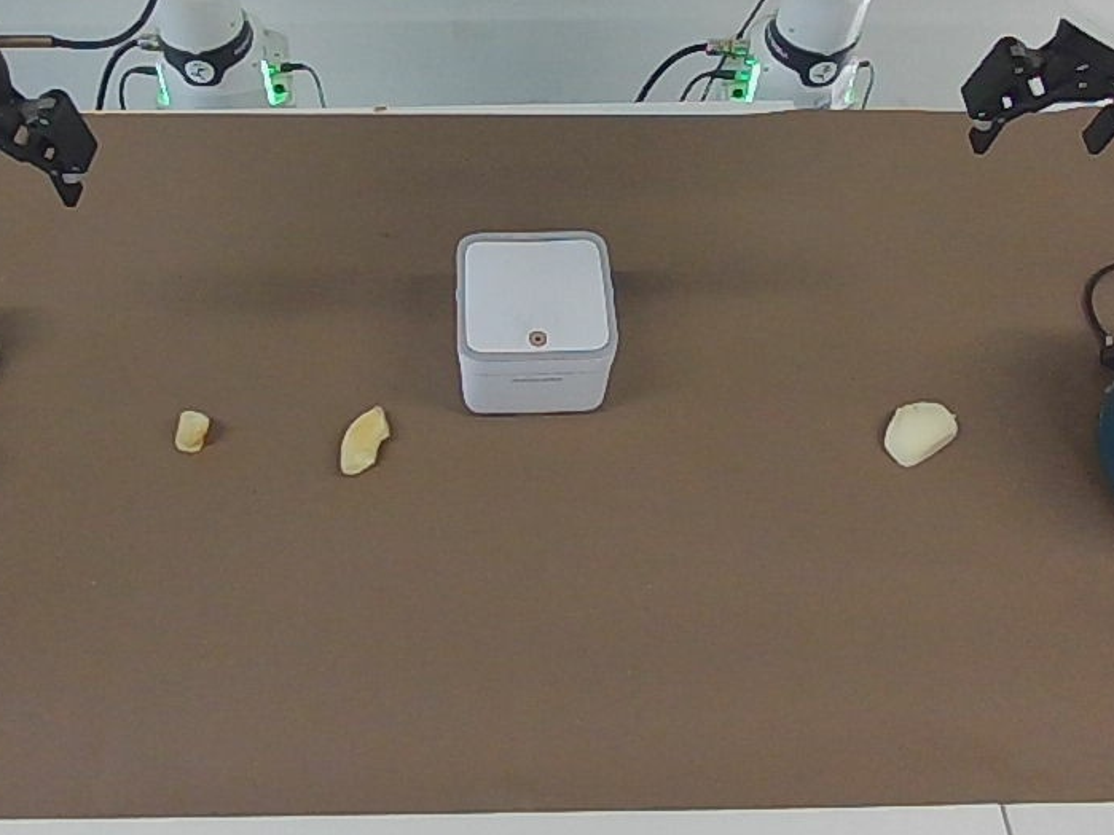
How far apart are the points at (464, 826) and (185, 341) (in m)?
0.552
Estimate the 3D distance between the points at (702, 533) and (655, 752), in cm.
20.1
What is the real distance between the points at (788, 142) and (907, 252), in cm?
20.4
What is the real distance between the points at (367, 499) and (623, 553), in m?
0.248
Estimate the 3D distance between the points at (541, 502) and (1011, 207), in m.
0.683
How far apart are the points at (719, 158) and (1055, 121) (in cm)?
51.8
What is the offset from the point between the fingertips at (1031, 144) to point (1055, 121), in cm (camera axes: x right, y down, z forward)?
-1.1, -0.8, -5.3
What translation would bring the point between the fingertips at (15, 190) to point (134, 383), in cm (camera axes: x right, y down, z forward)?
-0.6, 17.0, 25.2
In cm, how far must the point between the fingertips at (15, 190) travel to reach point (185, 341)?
31.5
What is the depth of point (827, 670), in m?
0.851
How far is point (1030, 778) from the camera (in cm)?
80.3
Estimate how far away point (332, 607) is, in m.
0.873
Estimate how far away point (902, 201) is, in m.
1.167
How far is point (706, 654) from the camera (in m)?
0.858
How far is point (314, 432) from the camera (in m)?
0.974
